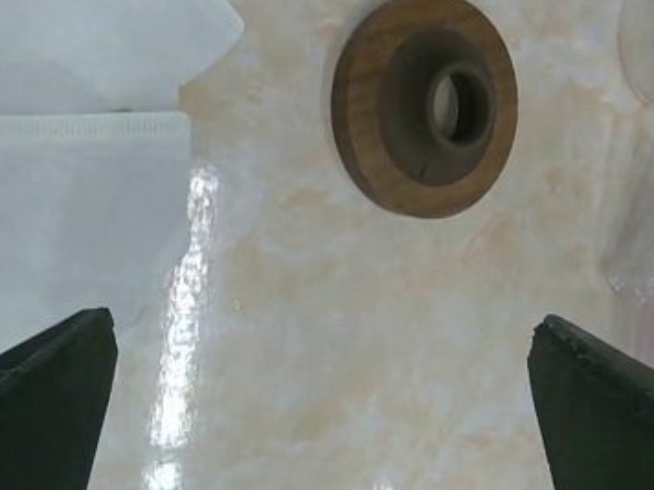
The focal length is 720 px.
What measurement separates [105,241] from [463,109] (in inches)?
6.66

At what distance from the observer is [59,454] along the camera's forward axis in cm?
12.0

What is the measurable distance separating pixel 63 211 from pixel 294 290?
103mm

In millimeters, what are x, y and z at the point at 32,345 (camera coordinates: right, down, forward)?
(-50, 17, 121)

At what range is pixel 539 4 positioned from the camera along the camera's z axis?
364 mm

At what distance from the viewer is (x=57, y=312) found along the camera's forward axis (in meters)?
0.250

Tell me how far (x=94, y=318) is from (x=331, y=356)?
191mm

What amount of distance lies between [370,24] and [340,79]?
1.01 inches

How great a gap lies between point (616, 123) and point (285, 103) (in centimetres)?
21.6

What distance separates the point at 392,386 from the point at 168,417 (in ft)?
0.367

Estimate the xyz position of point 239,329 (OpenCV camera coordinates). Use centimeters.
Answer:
(-3.6, 3.5, 29.4)

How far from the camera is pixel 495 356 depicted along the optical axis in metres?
0.379

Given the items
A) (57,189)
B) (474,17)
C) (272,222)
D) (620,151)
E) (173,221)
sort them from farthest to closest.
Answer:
1. (620,151)
2. (474,17)
3. (272,222)
4. (173,221)
5. (57,189)

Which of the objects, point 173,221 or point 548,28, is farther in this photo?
point 548,28

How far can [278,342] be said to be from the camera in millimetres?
305

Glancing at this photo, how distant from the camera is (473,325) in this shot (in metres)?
0.368

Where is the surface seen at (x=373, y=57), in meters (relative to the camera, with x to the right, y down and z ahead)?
(0.019, -0.077, 0.297)

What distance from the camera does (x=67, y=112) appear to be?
9.53 inches

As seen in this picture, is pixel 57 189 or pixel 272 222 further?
pixel 272 222

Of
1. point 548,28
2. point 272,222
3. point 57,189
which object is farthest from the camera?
point 548,28

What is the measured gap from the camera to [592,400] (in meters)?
0.115

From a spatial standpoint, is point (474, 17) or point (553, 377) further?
point (474, 17)

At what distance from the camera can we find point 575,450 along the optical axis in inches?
4.82
